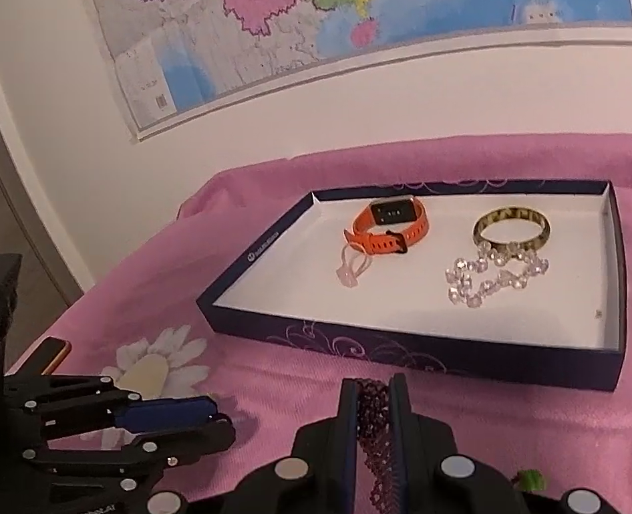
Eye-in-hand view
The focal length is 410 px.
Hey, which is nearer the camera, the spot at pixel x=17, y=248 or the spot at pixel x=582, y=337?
The spot at pixel x=582, y=337.
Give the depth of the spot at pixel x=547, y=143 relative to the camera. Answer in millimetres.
About 346 millimeters.
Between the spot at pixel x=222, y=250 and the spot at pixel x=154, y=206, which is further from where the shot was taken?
The spot at pixel x=154, y=206.
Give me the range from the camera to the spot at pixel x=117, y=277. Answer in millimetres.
About 532 millimeters.
